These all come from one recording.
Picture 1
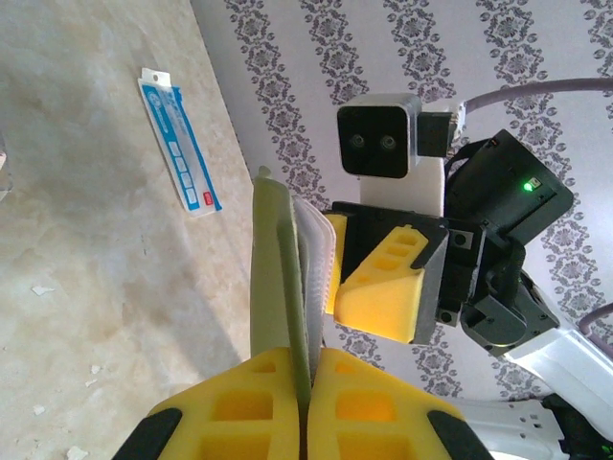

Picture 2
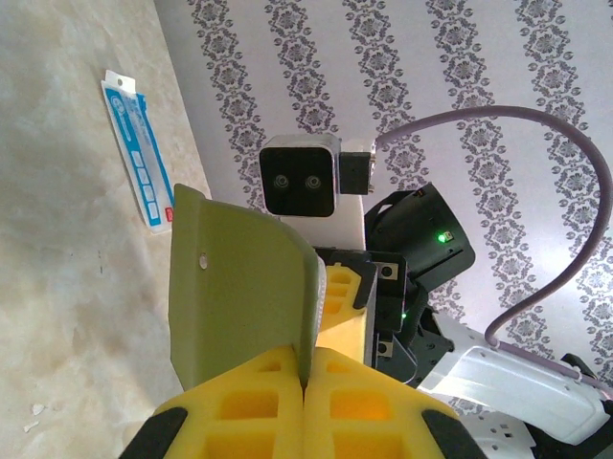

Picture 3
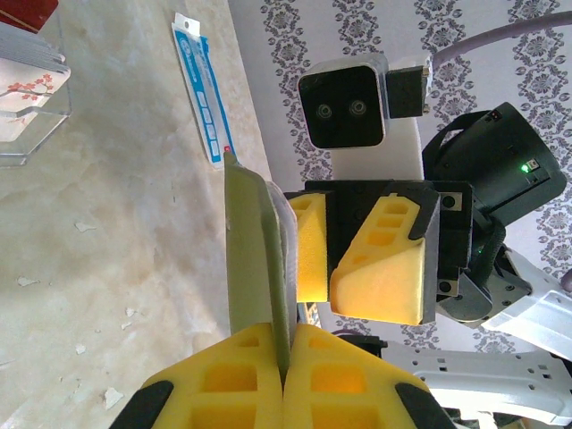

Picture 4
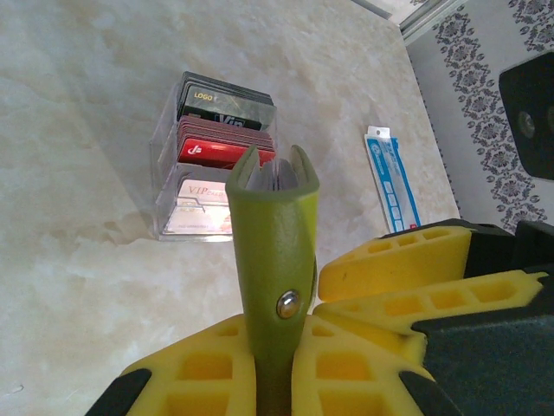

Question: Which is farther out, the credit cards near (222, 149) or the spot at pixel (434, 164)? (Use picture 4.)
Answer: the spot at pixel (434, 164)

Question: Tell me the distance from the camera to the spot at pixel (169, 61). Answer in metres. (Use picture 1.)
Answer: 0.521 meters

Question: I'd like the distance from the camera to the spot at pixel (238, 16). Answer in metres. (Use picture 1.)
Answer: 0.702 meters

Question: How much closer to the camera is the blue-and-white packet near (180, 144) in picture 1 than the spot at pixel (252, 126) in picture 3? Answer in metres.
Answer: 0.123 meters

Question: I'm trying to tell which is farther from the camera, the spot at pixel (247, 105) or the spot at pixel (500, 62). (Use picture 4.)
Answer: the spot at pixel (500, 62)

